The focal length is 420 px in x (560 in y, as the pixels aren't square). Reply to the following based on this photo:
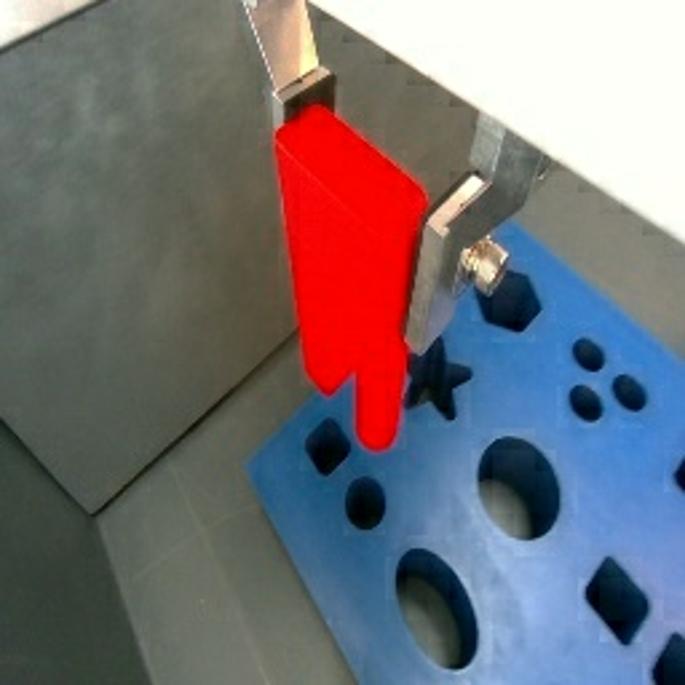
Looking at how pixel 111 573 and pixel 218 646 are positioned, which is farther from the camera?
pixel 111 573

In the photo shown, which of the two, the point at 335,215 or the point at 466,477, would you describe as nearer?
the point at 335,215

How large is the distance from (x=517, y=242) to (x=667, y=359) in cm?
10.4

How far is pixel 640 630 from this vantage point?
0.191 metres

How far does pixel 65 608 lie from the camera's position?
0.224 m

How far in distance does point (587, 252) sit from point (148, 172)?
34.8 centimetres

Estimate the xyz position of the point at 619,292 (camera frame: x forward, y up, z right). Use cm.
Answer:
(33.1, 3.1, 22.8)

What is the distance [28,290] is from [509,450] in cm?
30.3

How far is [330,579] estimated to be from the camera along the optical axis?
0.212m

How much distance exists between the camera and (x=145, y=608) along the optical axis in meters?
0.260

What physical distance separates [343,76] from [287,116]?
8.80 inches

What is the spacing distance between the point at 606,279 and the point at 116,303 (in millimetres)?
372

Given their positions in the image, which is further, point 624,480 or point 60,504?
point 60,504

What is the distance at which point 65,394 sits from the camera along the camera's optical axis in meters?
0.270

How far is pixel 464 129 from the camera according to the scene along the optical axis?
0.384 meters

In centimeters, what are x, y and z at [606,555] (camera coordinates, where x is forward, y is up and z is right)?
(20.5, -7.8, 13.5)

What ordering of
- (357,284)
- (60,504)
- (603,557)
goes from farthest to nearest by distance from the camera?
(60,504), (603,557), (357,284)

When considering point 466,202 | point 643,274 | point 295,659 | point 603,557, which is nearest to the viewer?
point 466,202

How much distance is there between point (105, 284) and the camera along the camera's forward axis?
27.6 centimetres

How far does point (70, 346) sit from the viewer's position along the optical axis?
27.0cm

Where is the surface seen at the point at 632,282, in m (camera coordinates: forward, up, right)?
(0.335, 0.038, 0.241)

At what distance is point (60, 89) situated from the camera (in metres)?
0.257

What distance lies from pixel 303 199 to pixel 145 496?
0.230 m
